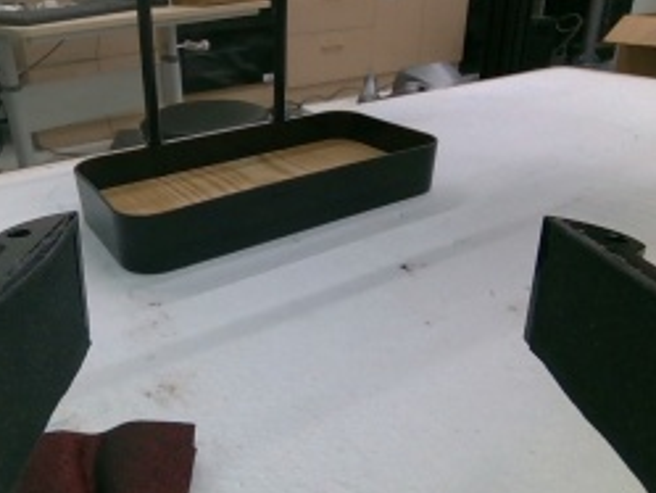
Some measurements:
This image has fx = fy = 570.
how far is the spot at pixel (649,164) from the dark red fabric at (114,478) in real life
Report lengths in inches. Round it. Just the number. Answer: 16
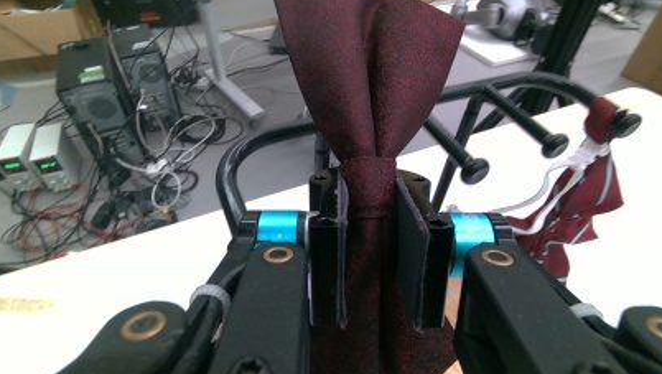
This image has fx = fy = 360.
how far is the spot at pixel (175,241) from the spot at pixel (412,81) in real life
Report lengths in inches. Round it. Just the number. Answer: 13
